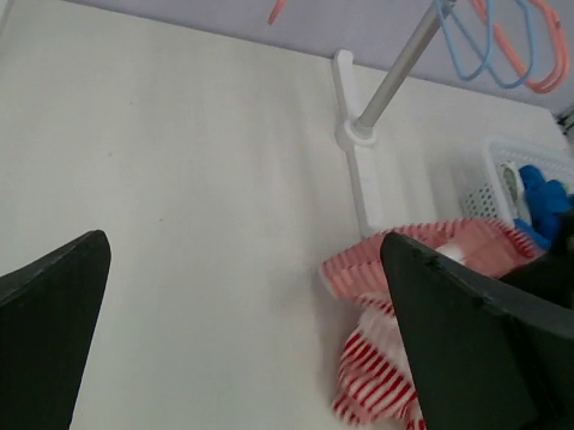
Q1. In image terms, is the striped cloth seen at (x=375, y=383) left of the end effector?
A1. Nope.

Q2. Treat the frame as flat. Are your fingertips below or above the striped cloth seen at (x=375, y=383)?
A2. Above.

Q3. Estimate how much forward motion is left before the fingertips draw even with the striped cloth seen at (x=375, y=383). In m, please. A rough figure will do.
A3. 0.07 m.

